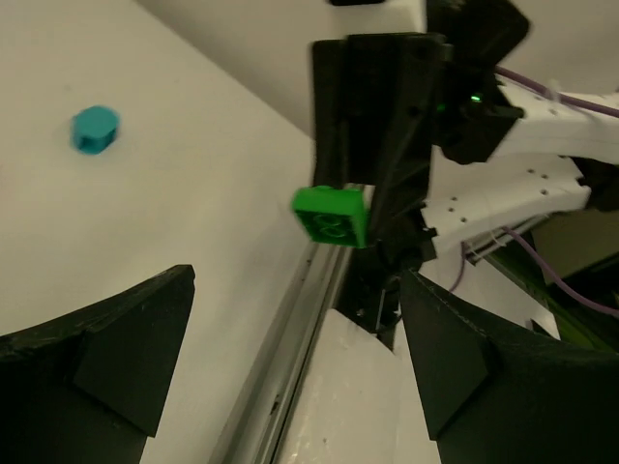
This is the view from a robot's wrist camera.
the green lego at (331, 214) camera depth:
18.1 cm
which farther the surface at (411, 267) vs the surface at (73, 336):
the surface at (411, 267)
camera depth of the surface at (385, 165):
21.8 cm
closest between the surface at (313, 194) and the surface at (379, 246):
the surface at (313, 194)
the surface at (209, 295) depth value:
45.4 cm
distance camera to the surface at (136, 69):
60.6 cm
the surface at (136, 69) to the green lego at (331, 214) straight line:
57.4 cm
